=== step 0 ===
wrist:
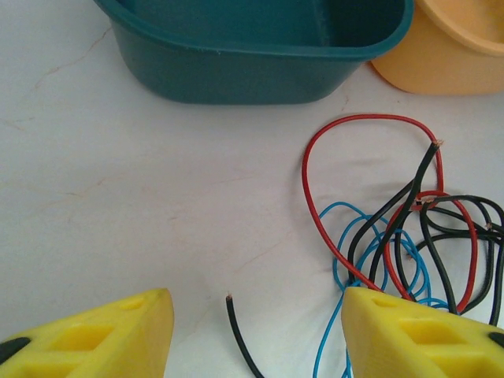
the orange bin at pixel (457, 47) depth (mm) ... 174
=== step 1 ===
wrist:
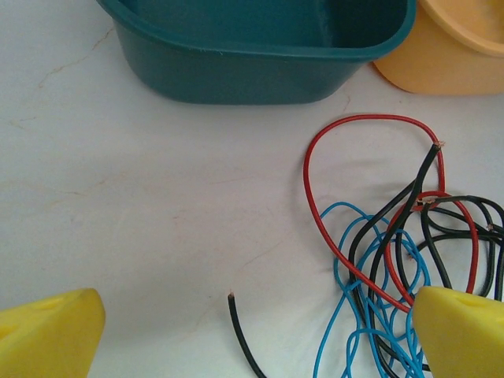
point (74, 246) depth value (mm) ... 150
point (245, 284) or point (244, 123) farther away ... point (244, 123)
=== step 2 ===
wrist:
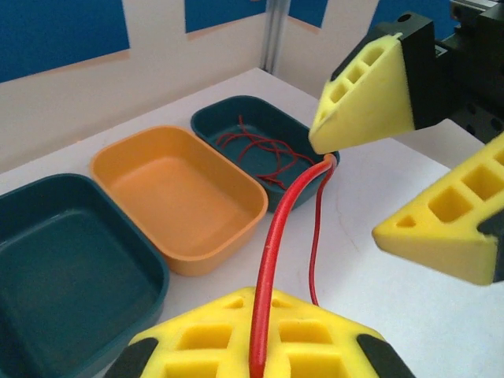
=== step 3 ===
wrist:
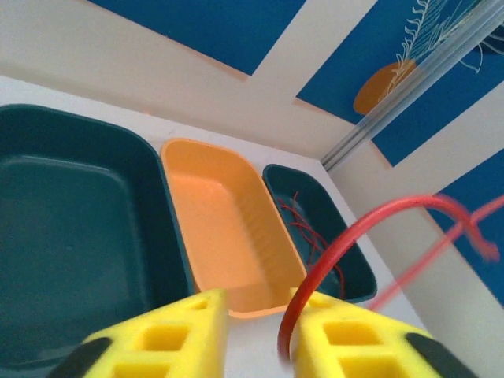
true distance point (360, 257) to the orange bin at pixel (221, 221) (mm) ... 240
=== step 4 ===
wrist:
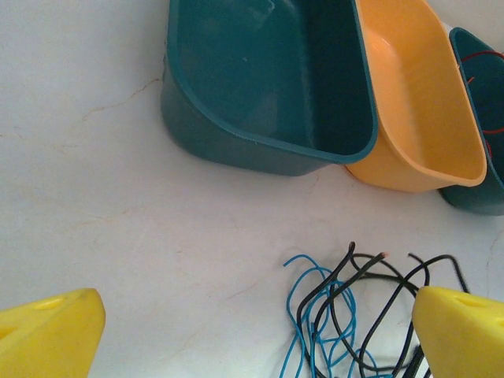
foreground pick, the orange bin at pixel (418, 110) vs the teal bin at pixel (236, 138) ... teal bin
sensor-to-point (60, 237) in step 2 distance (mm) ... 410
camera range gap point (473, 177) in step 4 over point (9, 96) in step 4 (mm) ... 124
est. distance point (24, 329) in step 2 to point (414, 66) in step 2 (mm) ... 429
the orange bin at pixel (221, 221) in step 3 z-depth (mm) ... 447
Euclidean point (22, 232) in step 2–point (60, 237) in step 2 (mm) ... 48
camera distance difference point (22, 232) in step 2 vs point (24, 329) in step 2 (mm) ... 72
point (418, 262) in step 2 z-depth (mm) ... 110
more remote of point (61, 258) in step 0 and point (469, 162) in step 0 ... point (469, 162) in step 0
